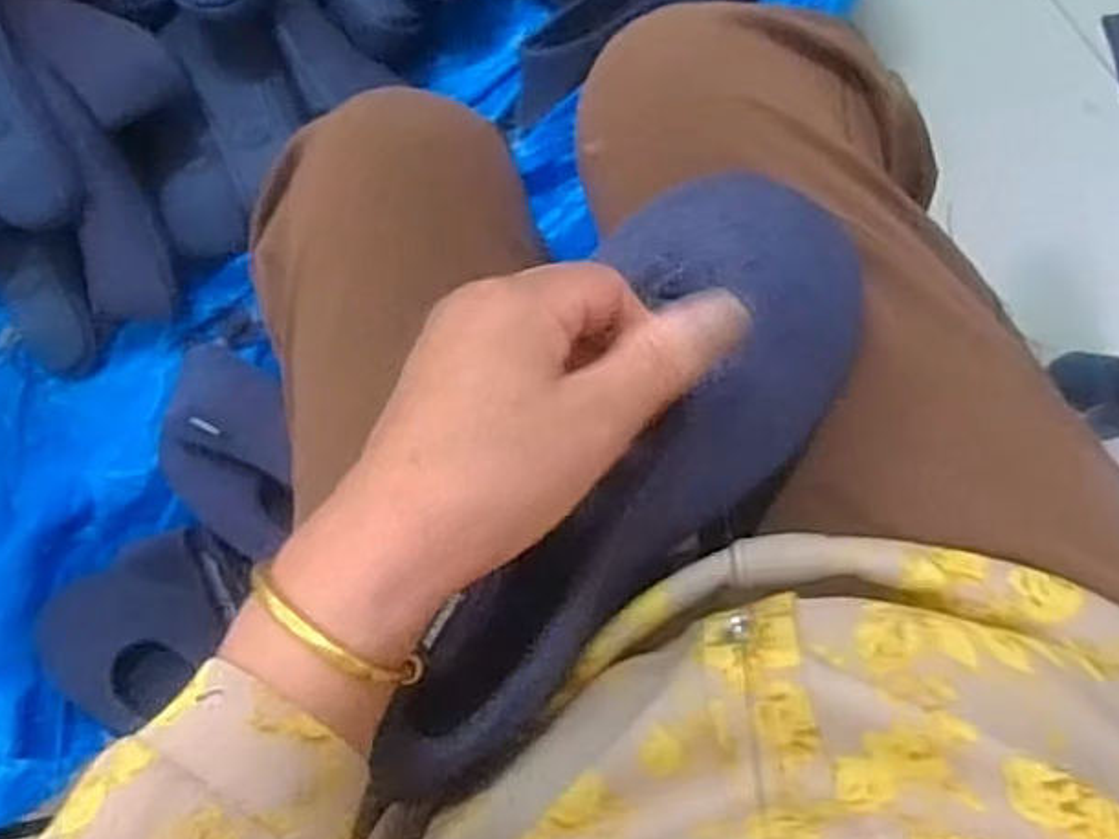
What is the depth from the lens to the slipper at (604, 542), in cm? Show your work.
Edges: (735, 173), (445, 805)
Physical size across the view ~ 23.8 cm
Size in the image = sqrt((735 - 445)**2 + (805 - 173)**2) = 695 px
Focal length ~ 1020 px
Depth = focal length * physical size / size in the image = 1020 * 23.8 / 695 = 34.9 cm
